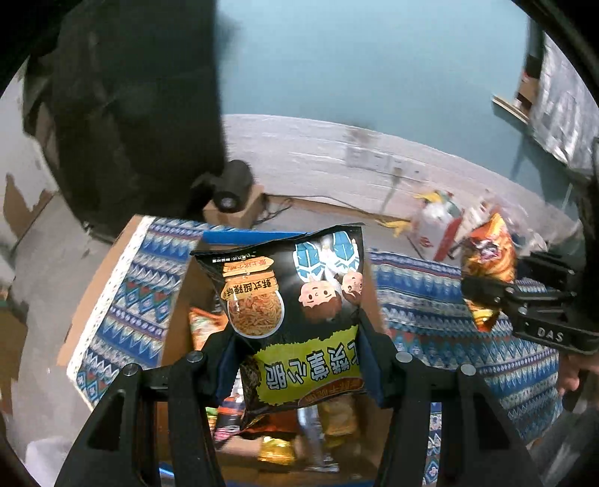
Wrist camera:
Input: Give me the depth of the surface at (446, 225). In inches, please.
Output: 27.3 in.
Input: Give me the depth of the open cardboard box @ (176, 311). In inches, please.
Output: 9.0 in.
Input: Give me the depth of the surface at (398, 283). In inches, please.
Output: 14.5 in.
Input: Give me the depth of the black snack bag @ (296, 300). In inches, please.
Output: 4.0 in.
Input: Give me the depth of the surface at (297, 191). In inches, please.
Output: 39.9 in.
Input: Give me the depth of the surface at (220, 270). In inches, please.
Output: 4.2 in.
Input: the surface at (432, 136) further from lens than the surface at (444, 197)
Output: Nope.
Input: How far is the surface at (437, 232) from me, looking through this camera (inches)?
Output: 28.7 in.
